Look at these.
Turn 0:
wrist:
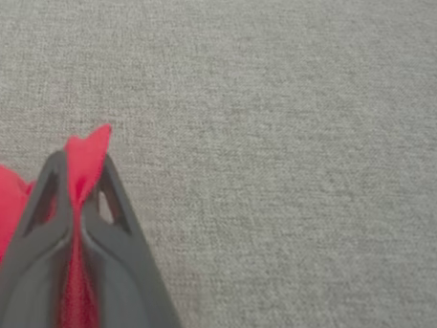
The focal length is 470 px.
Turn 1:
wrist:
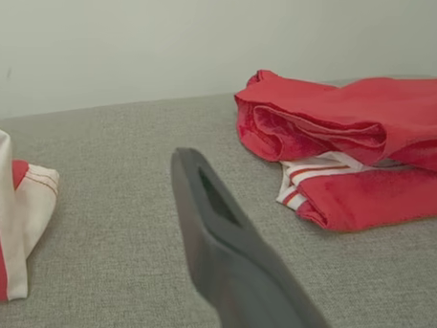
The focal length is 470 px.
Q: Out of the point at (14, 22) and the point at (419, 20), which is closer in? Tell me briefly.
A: the point at (14, 22)
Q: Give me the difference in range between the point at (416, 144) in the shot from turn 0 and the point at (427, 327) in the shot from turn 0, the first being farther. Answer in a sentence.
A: It's 4.5 cm farther away.
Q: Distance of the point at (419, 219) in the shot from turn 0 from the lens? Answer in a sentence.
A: I'd estimate 15.6 cm.
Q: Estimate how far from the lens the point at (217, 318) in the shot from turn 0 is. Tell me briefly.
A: Depth: 11.9 cm.
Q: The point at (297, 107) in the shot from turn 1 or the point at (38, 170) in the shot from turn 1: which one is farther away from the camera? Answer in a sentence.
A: The point at (297, 107) in the shot from turn 1 is more distant.
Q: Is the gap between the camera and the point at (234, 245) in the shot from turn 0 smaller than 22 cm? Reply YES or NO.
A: YES
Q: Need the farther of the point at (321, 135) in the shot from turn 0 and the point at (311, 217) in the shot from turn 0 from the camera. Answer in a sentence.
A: The point at (321, 135) in the shot from turn 0 is the more distant one.
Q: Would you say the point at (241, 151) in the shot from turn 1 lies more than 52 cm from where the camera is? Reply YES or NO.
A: NO
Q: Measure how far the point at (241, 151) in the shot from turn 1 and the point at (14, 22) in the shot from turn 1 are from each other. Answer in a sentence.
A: I get 35.8 cm.
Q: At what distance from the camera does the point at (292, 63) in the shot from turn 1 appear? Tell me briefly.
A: Somewhere near 63.6 cm.
